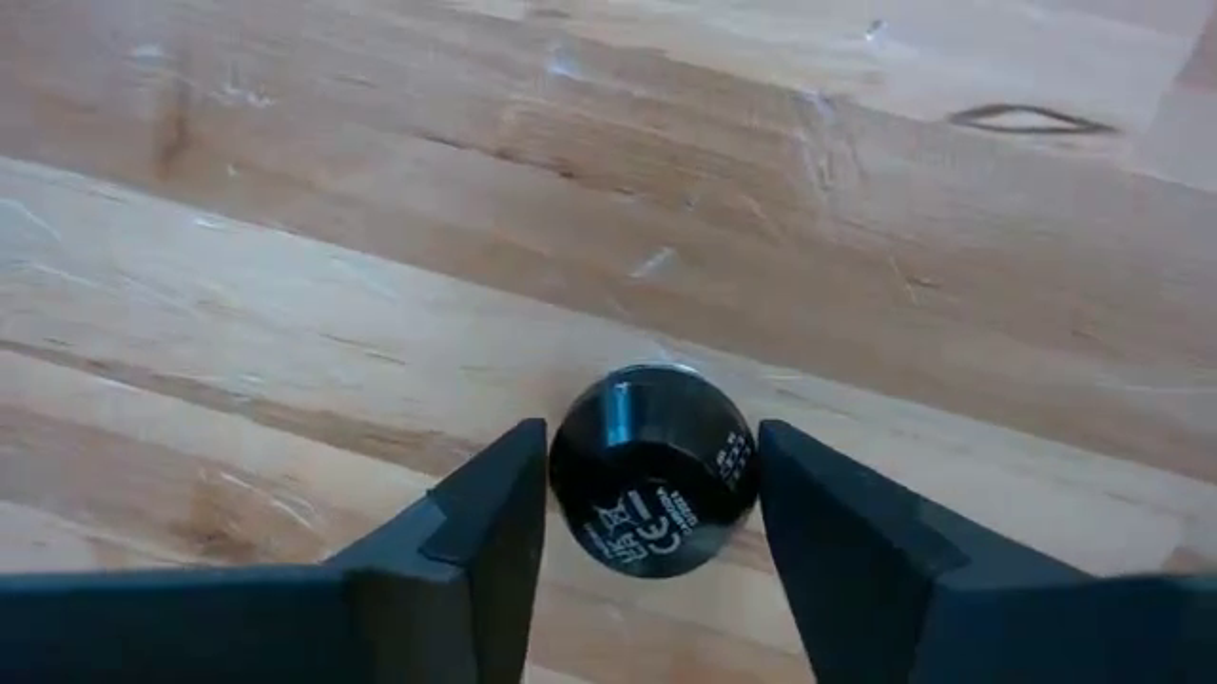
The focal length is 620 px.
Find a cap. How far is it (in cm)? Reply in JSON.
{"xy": [655, 468], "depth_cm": 9.4}
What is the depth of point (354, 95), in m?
0.106
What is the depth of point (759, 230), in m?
0.103
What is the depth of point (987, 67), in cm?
9.1
